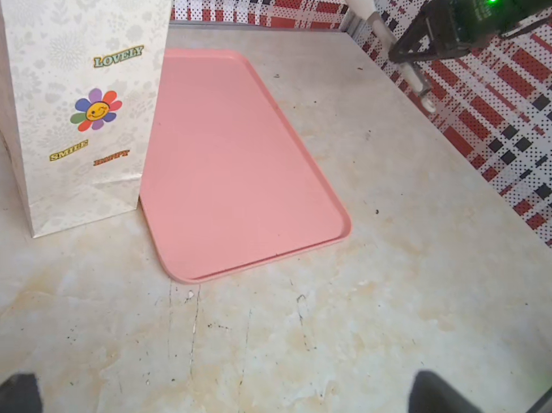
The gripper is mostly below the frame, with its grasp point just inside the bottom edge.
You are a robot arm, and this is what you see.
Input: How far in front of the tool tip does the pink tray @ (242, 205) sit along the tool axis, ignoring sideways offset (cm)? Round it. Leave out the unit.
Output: 36
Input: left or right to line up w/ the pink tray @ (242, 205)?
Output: right
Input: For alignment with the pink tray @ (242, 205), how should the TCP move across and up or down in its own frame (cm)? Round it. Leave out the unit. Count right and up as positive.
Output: [3, -16]
